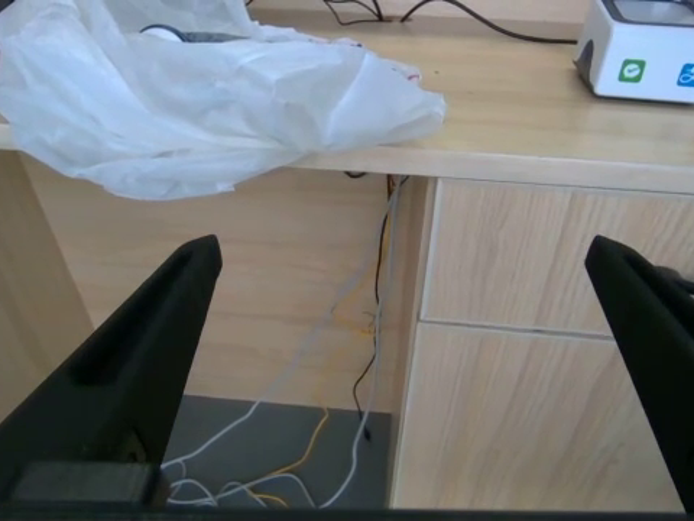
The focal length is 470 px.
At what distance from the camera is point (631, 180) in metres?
0.295

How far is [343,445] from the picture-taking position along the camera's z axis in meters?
1.119

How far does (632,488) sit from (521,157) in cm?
42.2

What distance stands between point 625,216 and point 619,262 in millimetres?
237

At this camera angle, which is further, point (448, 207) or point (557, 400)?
point (557, 400)

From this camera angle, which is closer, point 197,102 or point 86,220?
point 197,102

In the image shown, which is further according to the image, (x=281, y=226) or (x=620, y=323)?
(x=281, y=226)

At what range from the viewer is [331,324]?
1.027 meters

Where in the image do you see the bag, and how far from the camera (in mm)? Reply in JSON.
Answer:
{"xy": [200, 100], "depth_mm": 238}

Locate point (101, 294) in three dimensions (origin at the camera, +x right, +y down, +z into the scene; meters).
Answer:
(-0.558, 0.079, 1.094)

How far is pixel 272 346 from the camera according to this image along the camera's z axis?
1.098 metres

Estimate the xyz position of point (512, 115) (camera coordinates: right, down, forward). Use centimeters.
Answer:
(12.7, -11.1, 35.7)

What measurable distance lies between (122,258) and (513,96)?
89.2 cm

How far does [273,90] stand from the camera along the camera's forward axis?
8.07 inches

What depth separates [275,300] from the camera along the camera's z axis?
1016 mm

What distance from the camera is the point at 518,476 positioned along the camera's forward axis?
0.505m

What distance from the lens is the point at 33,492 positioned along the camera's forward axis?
0.061 metres

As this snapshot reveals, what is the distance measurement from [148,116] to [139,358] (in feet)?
0.674
